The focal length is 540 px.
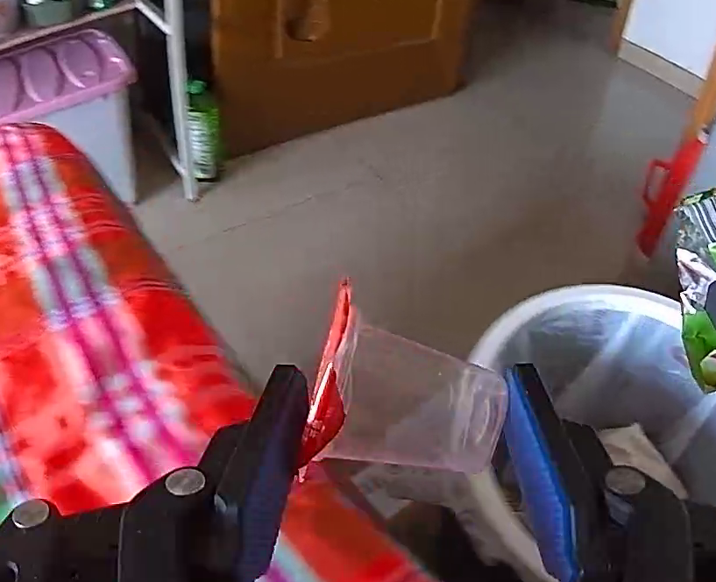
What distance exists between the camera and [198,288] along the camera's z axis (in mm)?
981

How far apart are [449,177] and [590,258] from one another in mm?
399

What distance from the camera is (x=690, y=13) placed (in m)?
1.775

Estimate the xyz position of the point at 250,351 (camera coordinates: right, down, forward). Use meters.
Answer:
(-0.183, 0.103, 0.900)

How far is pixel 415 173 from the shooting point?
4.242 ft

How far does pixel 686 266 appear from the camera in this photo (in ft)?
0.439

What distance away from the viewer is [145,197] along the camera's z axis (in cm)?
114.1

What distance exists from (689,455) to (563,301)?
181 mm

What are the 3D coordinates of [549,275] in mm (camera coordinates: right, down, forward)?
(402, -28, 1083)

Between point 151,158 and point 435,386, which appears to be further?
point 151,158

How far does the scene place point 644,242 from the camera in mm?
1112

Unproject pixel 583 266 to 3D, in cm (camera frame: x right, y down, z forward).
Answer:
(49.3, -4.7, 111.2)

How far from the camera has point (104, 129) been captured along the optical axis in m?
0.927

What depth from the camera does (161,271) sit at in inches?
12.30

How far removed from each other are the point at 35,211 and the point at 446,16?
135.1cm

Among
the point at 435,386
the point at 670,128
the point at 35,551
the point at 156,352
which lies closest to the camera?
the point at 35,551

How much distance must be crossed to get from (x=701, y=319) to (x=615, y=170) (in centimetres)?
147.7

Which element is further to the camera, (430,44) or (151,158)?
(430,44)

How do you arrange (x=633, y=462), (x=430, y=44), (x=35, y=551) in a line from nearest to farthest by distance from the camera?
(x=35, y=551), (x=633, y=462), (x=430, y=44)

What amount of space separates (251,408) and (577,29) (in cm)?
278.9

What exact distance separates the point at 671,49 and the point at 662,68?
0.105 metres

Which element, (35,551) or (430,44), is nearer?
(35,551)

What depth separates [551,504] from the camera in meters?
0.078
